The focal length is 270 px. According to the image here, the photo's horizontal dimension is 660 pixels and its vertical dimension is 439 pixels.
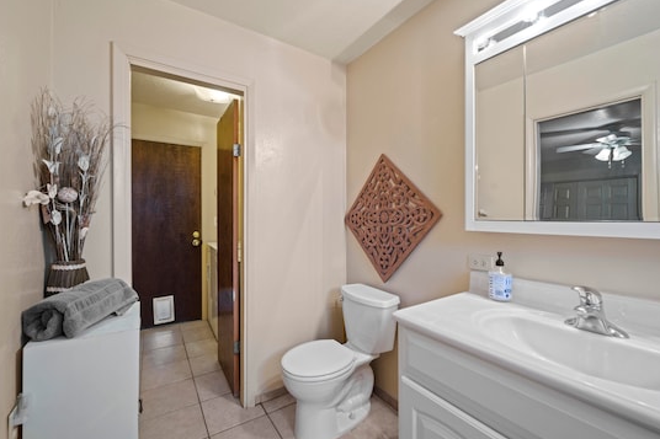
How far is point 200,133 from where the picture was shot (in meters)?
3.05

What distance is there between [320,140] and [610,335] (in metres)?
1.76

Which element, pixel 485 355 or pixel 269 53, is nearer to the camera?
pixel 485 355

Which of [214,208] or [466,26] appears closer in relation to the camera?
[466,26]

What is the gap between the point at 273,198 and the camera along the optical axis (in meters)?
1.83

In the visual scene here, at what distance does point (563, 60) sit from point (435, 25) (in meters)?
0.72

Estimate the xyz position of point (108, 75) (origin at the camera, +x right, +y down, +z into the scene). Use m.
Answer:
(-1.11, -0.72, 1.33)

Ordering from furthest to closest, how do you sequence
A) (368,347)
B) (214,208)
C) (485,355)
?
(214,208) → (368,347) → (485,355)

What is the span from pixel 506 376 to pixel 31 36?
1962mm

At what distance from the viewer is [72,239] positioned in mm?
1118

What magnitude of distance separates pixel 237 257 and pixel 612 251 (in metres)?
1.80

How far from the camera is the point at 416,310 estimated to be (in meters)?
1.07

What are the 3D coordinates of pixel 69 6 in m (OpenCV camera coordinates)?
(-1.23, -1.00, 1.25)

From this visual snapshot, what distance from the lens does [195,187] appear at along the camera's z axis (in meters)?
3.06

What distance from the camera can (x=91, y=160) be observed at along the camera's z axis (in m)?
1.21

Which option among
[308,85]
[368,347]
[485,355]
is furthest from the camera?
[308,85]

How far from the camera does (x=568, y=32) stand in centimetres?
105

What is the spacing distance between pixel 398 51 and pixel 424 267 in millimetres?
1337

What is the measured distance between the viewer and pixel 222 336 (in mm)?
2092

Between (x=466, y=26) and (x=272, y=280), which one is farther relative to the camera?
(x=272, y=280)

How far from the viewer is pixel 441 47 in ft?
4.85

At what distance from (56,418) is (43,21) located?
1545mm

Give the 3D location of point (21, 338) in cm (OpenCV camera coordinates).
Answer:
(-105, 41, 89)
